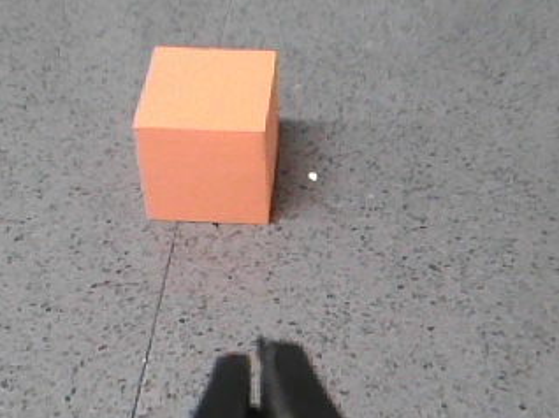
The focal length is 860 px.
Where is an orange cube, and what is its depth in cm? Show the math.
Position in the image: (206, 118)
Endpoints: (202, 219), (209, 47)
Span in pixels = √((209 − 202)² + (219 − 47)²) = 172 px
Physical span ≈ 8.4 cm
Depth = focal length × physical span ÷ span in pixels = 860 × 8.4 ÷ 172 = 42.0 cm
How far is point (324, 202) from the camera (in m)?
0.432
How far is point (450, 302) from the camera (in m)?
0.386
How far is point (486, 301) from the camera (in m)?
0.385
